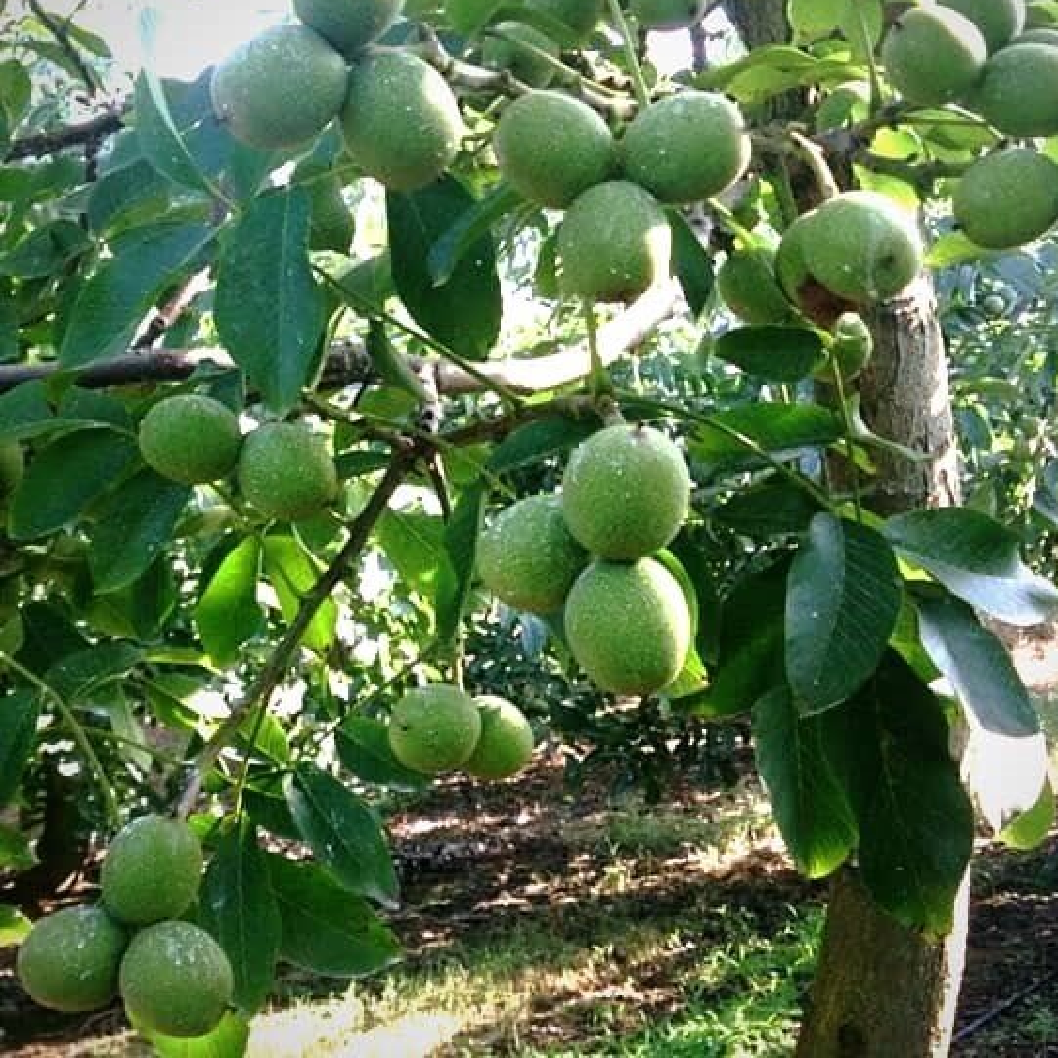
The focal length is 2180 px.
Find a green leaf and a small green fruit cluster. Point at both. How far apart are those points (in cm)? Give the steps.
Green leaf: at (908, 800), depth ≈ 88.5 cm
Small green fruit cluster: at (1039, 108), depth ≈ 87.9 cm
Difference across the image ≈ 28.5 cm
Depth difference = 88.5 − 87.9 = 0.6 cm
Distance = √(difference across the image² + depth difference²) = √(28.5² + 0.6²) = 28.5 cm
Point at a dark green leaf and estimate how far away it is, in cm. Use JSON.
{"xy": [270, 298], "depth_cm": 84.0}
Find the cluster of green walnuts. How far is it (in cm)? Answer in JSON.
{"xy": [603, 558], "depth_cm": 79.3}
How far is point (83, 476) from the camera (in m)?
1.038
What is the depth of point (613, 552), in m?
0.784
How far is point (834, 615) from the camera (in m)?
0.824
